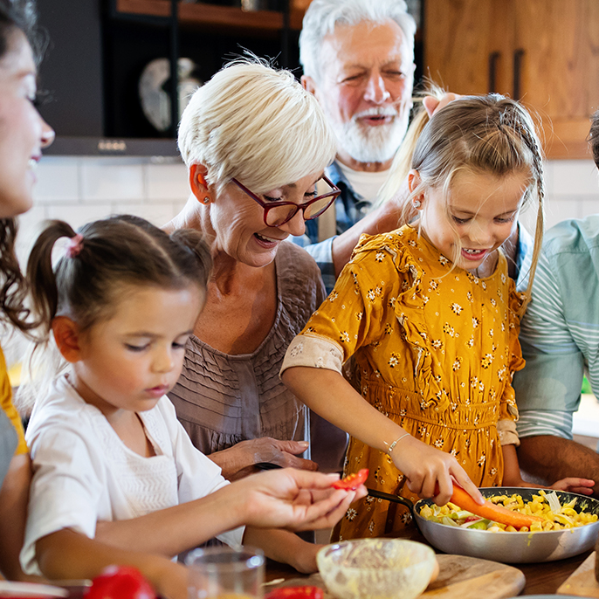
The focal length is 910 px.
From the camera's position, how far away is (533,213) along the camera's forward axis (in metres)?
2.58

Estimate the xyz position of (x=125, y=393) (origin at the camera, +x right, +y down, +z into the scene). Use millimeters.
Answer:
(-266, 144, 1392)

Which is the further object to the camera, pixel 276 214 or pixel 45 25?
pixel 45 25

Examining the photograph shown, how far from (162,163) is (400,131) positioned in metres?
1.32

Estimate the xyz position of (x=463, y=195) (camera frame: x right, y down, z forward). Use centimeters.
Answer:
(32, -20, 179)

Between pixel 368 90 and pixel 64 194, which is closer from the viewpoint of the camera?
pixel 368 90

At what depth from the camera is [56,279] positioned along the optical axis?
1.47 metres

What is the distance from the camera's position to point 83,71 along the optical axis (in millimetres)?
3275

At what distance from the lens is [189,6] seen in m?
3.49

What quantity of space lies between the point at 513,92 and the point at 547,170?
0.41 m

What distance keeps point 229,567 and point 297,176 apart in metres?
0.99

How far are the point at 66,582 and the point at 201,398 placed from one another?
95 centimetres

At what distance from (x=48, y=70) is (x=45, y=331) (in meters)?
2.00

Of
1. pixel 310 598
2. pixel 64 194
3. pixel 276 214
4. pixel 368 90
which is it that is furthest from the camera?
pixel 64 194

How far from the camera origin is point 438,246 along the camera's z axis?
1941mm

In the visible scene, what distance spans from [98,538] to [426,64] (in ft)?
9.87

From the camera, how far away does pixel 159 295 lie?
4.59 ft

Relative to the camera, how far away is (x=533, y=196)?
1.92m

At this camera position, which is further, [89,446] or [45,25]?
[45,25]

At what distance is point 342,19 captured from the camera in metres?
2.85

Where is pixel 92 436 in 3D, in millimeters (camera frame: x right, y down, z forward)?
(-316, 209, 1391)

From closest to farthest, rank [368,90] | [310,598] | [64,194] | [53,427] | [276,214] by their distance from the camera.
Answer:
[310,598] < [53,427] < [276,214] < [368,90] < [64,194]

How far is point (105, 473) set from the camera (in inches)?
55.0
